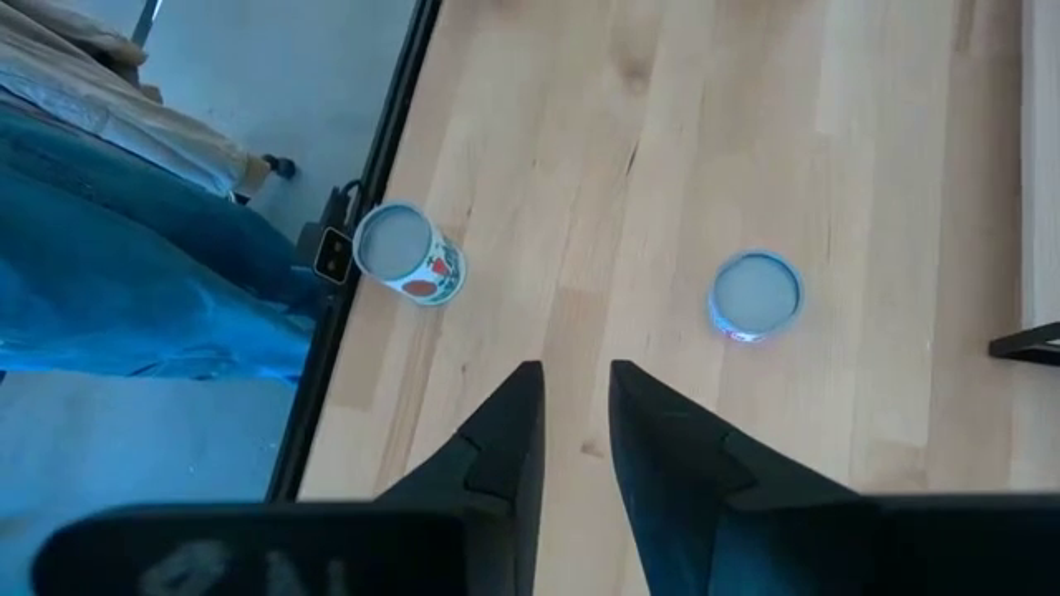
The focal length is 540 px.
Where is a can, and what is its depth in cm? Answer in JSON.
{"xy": [406, 255], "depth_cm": 41.9}
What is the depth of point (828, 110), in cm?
44.6
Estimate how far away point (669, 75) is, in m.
0.49
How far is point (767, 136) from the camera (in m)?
0.45
